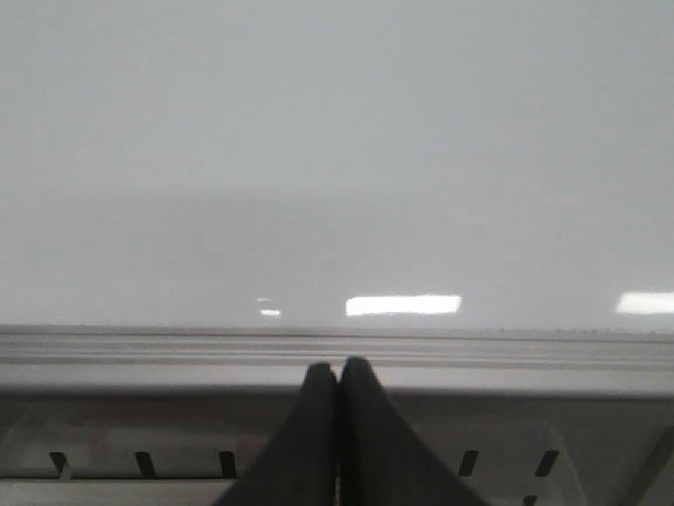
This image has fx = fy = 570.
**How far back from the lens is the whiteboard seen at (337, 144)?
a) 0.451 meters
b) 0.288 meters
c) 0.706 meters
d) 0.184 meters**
d

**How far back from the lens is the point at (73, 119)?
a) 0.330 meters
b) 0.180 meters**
b

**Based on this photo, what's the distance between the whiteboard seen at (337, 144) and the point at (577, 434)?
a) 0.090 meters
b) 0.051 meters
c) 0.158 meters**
c

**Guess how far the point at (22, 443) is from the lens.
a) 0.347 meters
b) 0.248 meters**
b

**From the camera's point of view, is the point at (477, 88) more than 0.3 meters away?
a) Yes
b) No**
b

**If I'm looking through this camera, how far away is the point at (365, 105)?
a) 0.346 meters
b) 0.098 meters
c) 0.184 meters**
c

